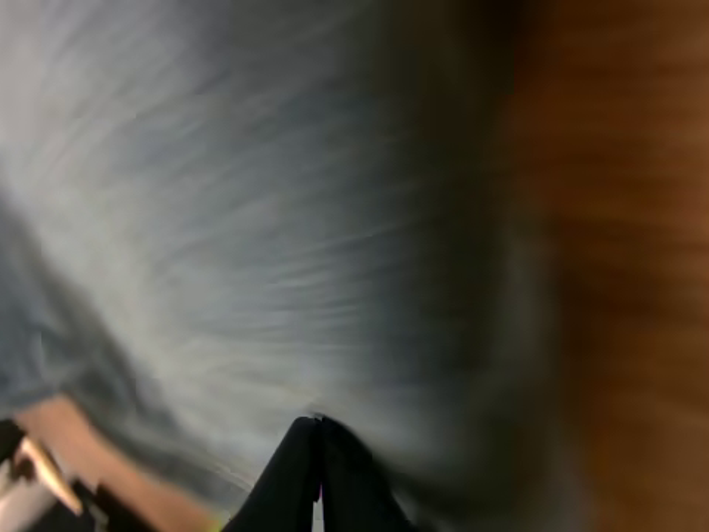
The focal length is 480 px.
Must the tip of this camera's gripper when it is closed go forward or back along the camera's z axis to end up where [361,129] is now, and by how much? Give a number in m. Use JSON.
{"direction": "back", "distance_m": 0.020}

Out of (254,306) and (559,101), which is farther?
(254,306)

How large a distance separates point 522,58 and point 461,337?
4.5cm

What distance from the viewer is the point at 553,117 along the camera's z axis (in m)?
0.064

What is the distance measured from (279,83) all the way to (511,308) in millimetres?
53

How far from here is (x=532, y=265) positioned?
7.6cm

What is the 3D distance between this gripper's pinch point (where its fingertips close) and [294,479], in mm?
29

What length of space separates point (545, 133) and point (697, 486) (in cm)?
6.2

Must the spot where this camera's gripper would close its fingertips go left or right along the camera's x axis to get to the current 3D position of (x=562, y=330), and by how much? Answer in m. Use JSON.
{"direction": "right", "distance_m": 0.040}

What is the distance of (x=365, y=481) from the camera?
0.217ft

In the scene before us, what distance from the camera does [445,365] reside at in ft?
0.284

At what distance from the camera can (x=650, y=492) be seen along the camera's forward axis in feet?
0.281

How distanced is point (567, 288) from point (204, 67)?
71 millimetres

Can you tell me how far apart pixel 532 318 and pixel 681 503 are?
1.58 inches

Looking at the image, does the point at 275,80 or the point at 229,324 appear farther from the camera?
the point at 229,324

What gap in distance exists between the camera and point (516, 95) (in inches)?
2.55

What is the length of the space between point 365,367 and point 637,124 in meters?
0.060

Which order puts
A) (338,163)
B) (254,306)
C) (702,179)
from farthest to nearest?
(254,306)
(338,163)
(702,179)

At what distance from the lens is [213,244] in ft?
0.351

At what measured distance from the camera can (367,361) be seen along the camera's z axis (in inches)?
3.68

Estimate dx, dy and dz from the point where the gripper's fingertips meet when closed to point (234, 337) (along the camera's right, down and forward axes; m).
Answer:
(-0.023, -0.017, 0.023)

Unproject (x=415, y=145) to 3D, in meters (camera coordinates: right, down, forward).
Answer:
(0.009, -0.018, 0.073)

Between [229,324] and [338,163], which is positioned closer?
[338,163]

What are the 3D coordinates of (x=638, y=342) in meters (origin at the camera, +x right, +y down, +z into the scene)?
(0.042, 0.011, 0.073)

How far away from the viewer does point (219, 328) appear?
0.120 meters

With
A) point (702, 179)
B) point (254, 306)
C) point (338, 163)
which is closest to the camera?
point (702, 179)

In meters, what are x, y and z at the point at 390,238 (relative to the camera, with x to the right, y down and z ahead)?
(0.006, -0.005, 0.082)
